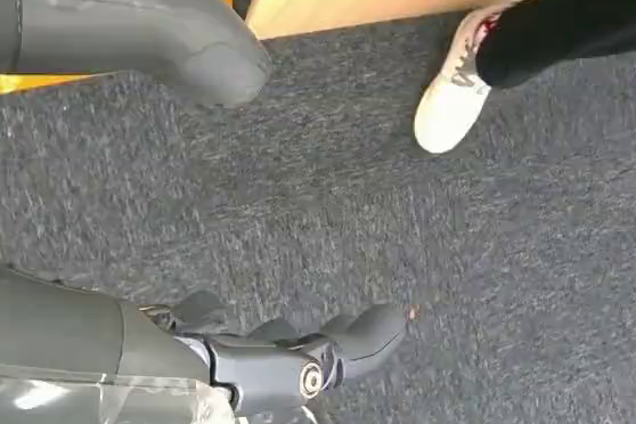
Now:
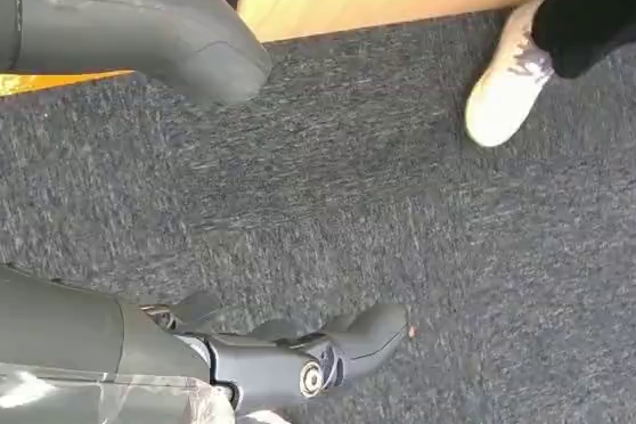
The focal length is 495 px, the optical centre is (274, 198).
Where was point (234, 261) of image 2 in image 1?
[244, 247]
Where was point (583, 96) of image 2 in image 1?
[577, 89]
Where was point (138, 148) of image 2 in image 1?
[153, 140]
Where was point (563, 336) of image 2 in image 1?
[555, 318]
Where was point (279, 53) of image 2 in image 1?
[289, 47]
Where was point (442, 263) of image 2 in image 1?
[442, 249]
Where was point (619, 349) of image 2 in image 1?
[607, 330]
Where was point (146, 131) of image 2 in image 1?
[161, 124]
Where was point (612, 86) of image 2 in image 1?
[606, 79]
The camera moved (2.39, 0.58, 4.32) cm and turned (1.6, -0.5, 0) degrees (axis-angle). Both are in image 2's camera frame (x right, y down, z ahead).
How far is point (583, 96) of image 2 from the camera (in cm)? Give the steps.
Same point in image 1: (577, 89)
Lens distortion: small
Corrected for the turn = (577, 89) rotated by (-1.6, 0.5, 0) degrees = (581, 103)
Disparity in y = 103 - 96 = 7 px, too small to triangulate
Depth ≈ 100.4 cm
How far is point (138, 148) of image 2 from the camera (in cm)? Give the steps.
Same point in image 1: (153, 140)
Lens distortion: small
Corrected for the turn = (153, 140) rotated by (-1.6, 0.5, 0) degrees = (158, 154)
Disparity in x = 158 - 138 = 20 px
Pixels from centre = 158 - 274 = -116 px
Depth = (focal length * move right - pixels from centre * move ahead) / disparity = (495 * 2.39 - (-116) * 4.32) / 20 = (1183.05 - (-501.12)) / 20 = 1684.17 / 20 = 84.2 cm
